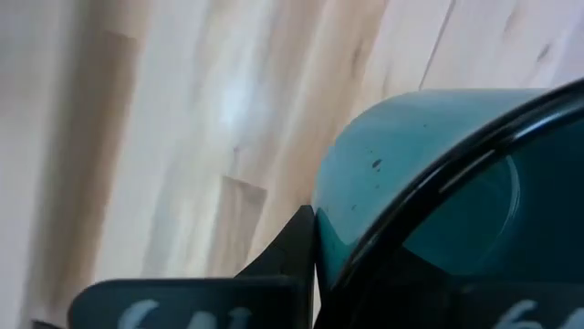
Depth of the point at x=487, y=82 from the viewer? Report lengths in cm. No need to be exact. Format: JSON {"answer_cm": 21}
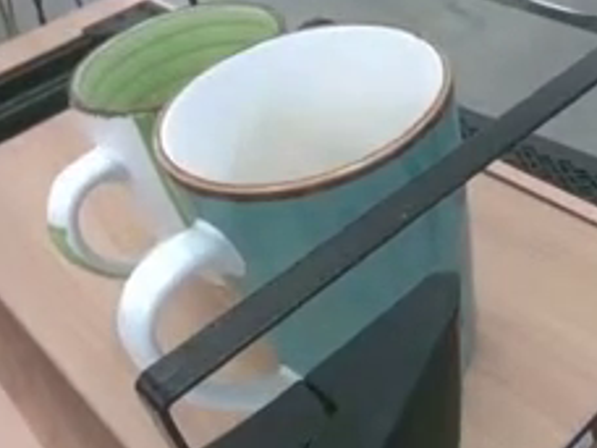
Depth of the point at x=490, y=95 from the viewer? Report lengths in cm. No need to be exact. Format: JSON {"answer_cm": 210}
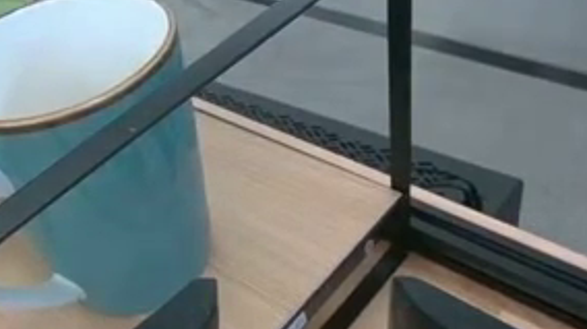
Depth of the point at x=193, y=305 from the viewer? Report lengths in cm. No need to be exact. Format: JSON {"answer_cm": 9}
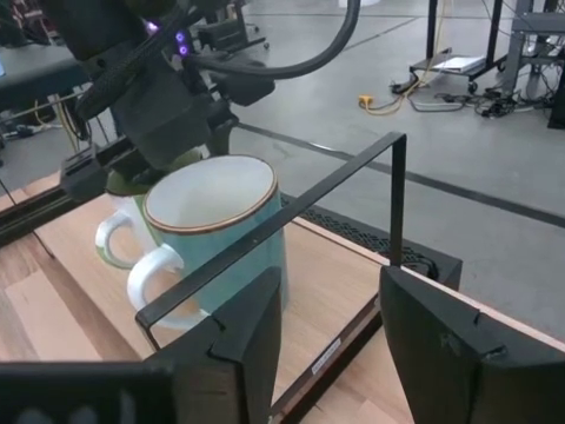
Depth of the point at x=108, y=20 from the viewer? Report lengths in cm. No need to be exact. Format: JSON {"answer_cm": 25}
